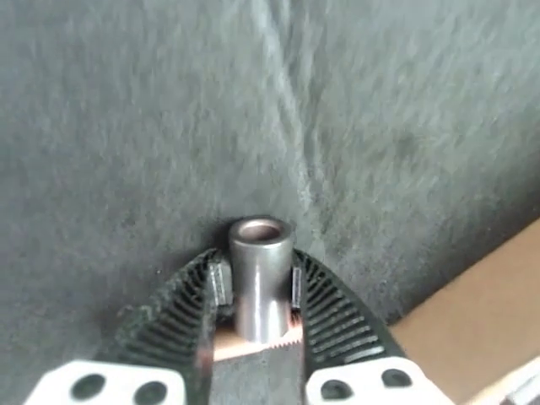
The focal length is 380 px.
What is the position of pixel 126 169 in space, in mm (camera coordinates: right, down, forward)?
(-44, -9, 120)

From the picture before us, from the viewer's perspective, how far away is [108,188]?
0.122 metres

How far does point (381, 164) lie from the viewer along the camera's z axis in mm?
126

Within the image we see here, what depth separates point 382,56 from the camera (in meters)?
0.114

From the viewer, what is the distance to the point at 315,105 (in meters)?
0.118

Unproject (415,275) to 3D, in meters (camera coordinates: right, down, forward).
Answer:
(0.055, 0.029, 0.144)

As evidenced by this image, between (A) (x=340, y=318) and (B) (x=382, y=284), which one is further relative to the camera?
(B) (x=382, y=284)

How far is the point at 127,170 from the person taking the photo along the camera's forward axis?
12.0 centimetres

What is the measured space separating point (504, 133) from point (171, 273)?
0.121 meters

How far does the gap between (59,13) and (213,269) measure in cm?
8.3

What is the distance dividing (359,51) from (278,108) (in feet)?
0.095

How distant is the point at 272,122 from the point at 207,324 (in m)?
0.062

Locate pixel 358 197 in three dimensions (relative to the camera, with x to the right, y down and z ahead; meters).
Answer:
(0.031, 0.000, 0.130)

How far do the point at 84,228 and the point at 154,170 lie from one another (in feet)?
0.102

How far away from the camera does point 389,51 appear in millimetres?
113

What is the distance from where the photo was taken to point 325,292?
0.108 m

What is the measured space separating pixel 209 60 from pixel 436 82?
0.226ft

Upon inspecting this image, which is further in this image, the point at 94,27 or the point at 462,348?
the point at 462,348

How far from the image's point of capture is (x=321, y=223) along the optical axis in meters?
0.132

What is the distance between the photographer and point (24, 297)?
0.438 ft

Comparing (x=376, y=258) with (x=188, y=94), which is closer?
(x=188, y=94)
